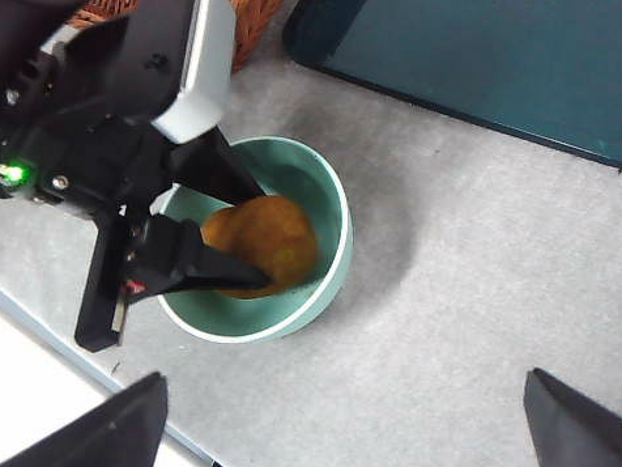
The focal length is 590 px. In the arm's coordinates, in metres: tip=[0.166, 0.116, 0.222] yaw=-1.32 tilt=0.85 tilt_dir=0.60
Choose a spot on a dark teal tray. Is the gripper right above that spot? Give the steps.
Dark teal tray: pixel (533, 29)
Going straight down, the gripper lands at: (488, 461)
Gap right in the picture ≈ 0.052 m
Gap up in the picture ≈ 0.250 m
Picture right, in the arm's axes = (cos(yaw), sin(yaw)) = (cos(-1.32), sin(-1.32)) = (0.248, -0.969)
Picture up, in the arm's axes = (-sin(yaw), cos(yaw)) = (0.969, 0.248)
Move = gap right × picture right + gap up × picture up = 0.052 × (0.248, -0.969) + 0.250 × (0.969, 0.248) = (0.255, 0.012) m
New position = tip + move = (0.166, 0.116) + (0.255, 0.012) = (0.421, 0.128) m
Distance to move = √(0.255² + 0.012²) = 0.255 m
Lined up (within 0.02 m)? 0.255 ≥ 0.02, so no
